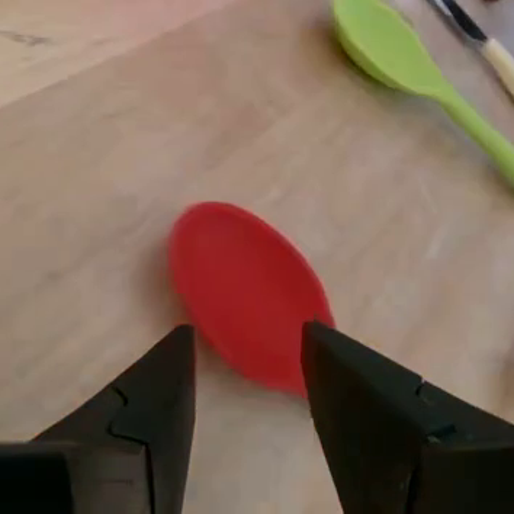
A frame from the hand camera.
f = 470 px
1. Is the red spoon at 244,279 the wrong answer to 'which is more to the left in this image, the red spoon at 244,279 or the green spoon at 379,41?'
no
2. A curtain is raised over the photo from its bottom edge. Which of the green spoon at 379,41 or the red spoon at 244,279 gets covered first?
the red spoon
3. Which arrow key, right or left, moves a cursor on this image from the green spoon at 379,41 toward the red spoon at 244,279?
left
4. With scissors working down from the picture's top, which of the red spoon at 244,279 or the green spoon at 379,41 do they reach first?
the green spoon
